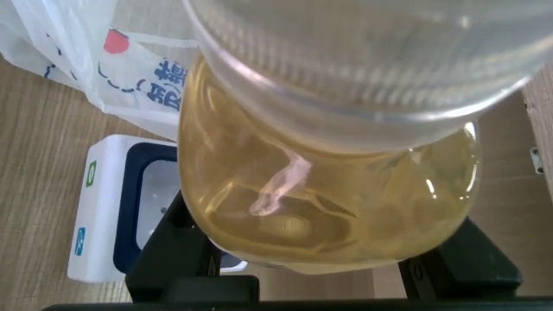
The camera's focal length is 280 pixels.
Point (77,115) or the scanner @ (121,215), farther from camera? -> point (77,115)
Quick sanity check: point (63,117) more than 11 cm out from the camera? -> yes
Give me the range from the camera to point (18,198). [cm] -> 19.0
